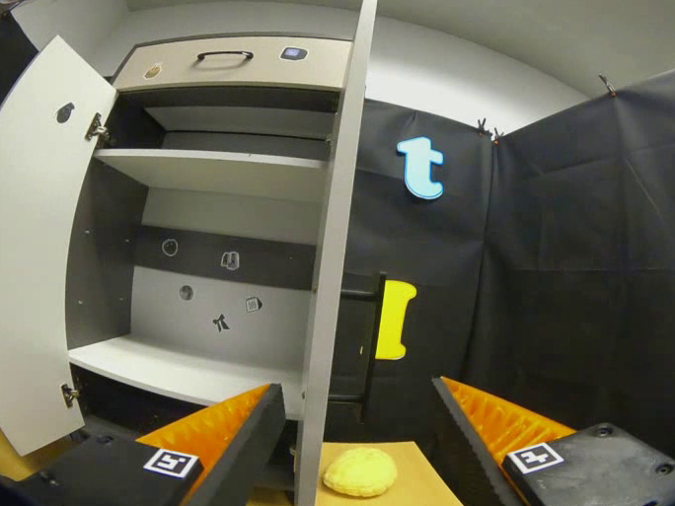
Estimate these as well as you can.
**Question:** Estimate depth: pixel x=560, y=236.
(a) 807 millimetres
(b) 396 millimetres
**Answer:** (a) 807 millimetres

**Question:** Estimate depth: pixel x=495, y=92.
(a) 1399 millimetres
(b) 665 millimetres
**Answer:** (a) 1399 millimetres

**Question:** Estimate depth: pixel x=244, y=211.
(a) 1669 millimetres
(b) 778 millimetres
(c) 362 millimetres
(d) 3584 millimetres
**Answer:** (b) 778 millimetres

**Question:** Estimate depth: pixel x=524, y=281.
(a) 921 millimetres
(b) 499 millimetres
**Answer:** (a) 921 millimetres

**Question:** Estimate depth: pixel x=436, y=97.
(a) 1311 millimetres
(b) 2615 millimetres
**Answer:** (a) 1311 millimetres

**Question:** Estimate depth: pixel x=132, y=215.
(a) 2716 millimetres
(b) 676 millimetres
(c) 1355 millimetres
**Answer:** (b) 676 millimetres

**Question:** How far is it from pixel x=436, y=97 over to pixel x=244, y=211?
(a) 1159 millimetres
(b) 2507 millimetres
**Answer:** (a) 1159 millimetres

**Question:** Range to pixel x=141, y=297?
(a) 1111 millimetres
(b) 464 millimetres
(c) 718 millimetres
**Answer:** (c) 718 millimetres

